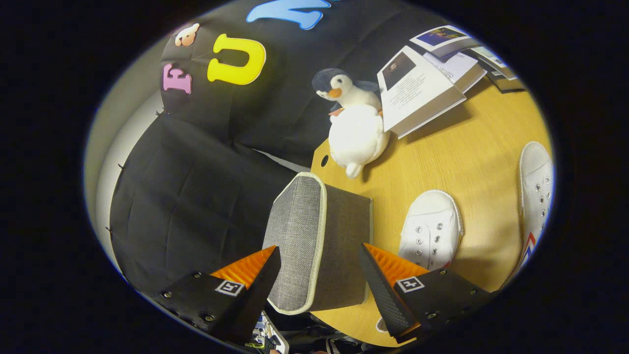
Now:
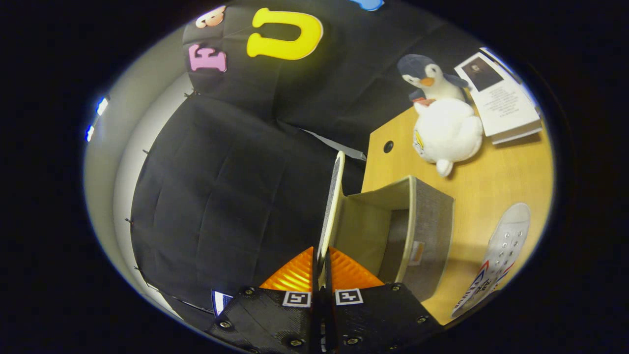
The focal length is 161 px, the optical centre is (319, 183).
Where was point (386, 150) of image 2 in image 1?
[323, 164]
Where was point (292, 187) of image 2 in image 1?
[246, 204]
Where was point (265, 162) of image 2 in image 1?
[222, 181]
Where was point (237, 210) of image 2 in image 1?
[197, 226]
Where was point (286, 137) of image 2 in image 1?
[241, 157]
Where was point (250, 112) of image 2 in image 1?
[211, 133]
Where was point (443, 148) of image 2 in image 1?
[347, 152]
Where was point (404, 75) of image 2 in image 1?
[317, 91]
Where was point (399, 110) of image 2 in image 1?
hidden
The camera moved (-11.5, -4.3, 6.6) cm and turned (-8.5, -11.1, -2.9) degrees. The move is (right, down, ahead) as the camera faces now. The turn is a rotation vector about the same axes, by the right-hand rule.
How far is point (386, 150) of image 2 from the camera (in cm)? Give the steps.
Match in image 1: (323, 164)
Lens distortion: too large to triangulate
Depth by eye ≈ 60.1 cm
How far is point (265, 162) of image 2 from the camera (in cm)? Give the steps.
Match in image 1: (222, 181)
Lens distortion: too large to triangulate
Depth by eye ≈ 97.3 cm
